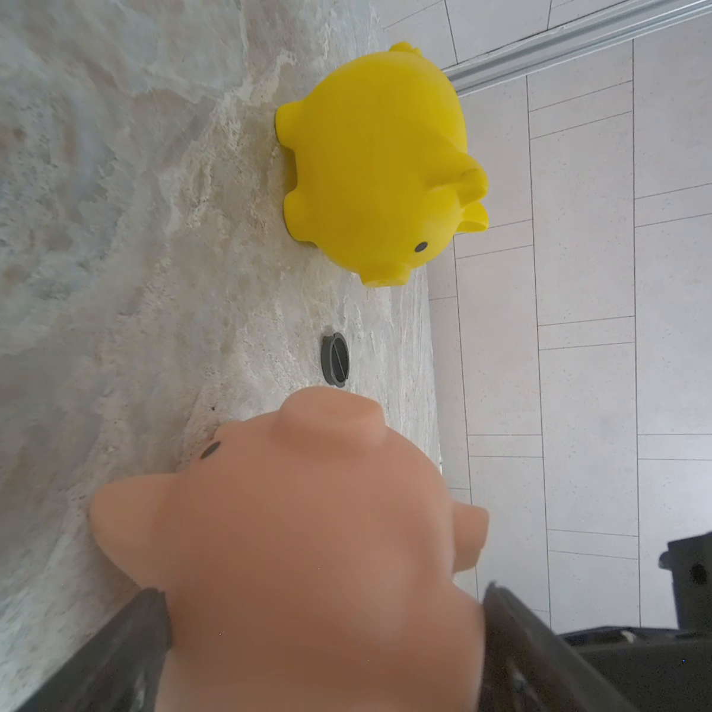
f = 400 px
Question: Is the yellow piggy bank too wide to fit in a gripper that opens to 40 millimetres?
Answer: Yes

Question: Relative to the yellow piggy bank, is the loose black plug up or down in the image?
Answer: down

